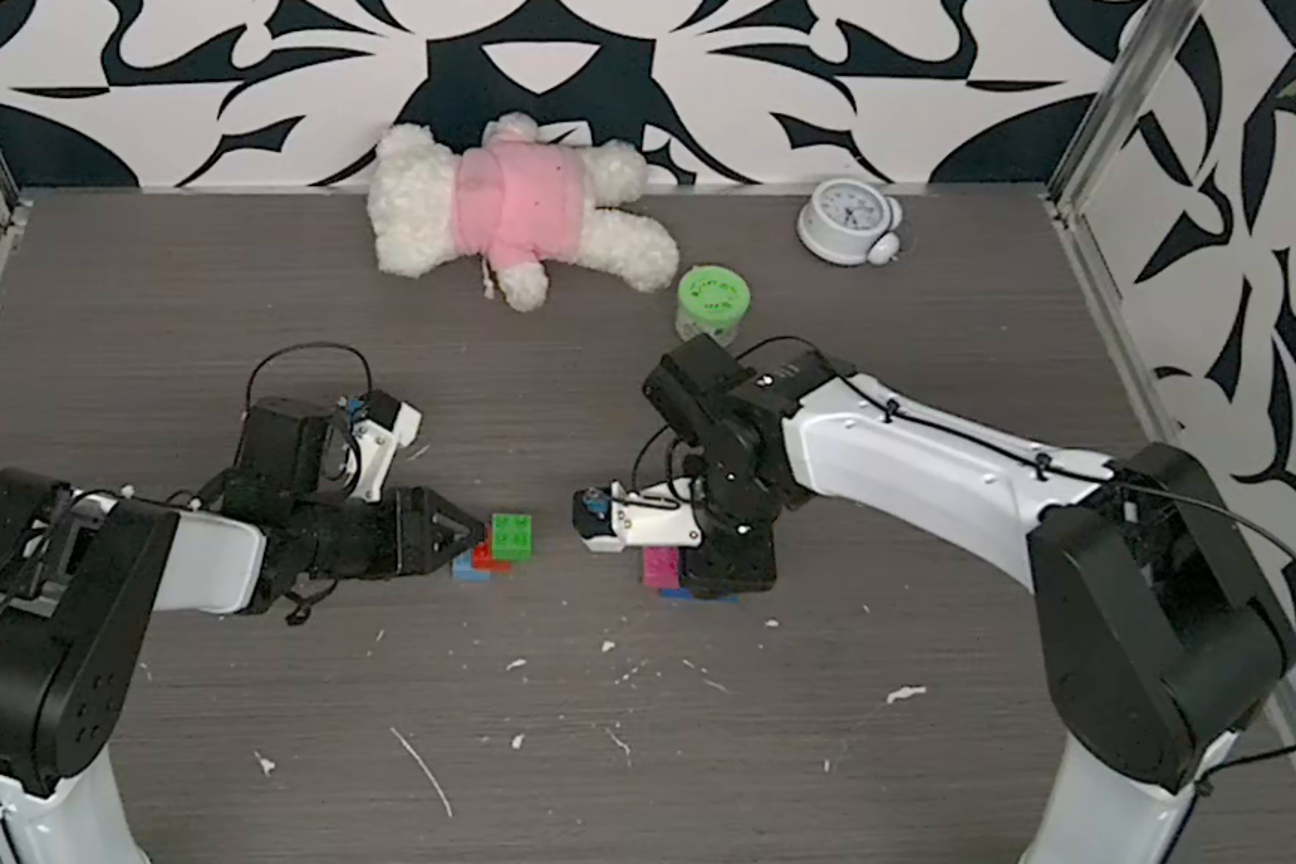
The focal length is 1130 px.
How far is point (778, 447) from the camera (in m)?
0.672
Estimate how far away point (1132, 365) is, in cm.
115.3
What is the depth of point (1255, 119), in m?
0.991
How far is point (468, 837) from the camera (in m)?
0.819
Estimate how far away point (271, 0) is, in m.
1.099
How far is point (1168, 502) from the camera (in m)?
0.506
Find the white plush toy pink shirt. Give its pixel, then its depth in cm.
(514, 206), 109.8 cm
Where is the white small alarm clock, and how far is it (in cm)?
(851, 221), 116.0 cm
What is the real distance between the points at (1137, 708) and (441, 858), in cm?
50.5
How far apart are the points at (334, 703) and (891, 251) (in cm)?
70.0
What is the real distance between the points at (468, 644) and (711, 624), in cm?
20.0
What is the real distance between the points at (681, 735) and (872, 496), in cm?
33.5
